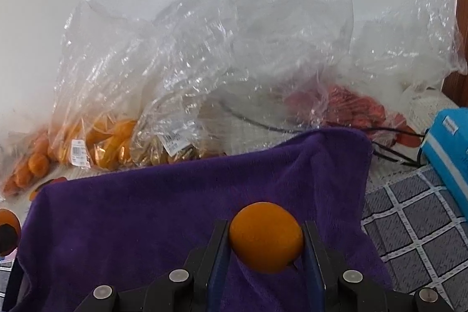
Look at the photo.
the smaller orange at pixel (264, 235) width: 0.029 m
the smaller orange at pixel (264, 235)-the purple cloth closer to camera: The smaller orange
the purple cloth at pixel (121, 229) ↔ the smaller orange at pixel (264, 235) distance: 0.191 m
